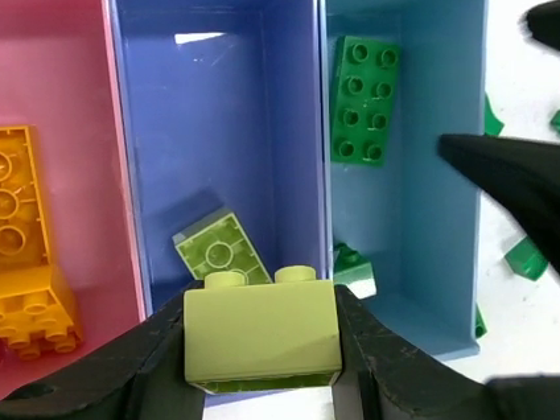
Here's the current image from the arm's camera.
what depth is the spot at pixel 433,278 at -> 10.5 inches
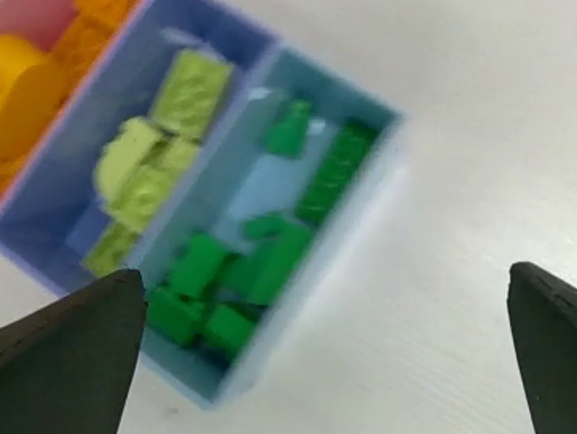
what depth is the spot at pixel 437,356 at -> 13.6 inches
